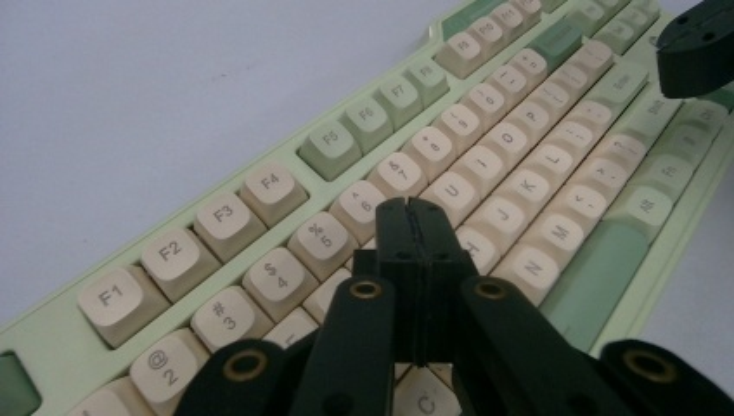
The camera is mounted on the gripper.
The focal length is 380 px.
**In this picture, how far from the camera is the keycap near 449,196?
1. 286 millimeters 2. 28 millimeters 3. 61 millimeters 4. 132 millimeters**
4

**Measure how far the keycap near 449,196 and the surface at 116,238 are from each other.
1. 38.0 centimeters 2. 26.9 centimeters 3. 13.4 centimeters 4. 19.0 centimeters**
3

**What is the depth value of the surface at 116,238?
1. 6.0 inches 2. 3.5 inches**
1

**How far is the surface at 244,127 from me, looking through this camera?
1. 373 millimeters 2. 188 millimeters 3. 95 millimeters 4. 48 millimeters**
2

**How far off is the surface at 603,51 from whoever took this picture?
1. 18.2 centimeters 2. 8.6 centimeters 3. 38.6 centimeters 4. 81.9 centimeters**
1

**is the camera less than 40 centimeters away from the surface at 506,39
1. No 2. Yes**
2

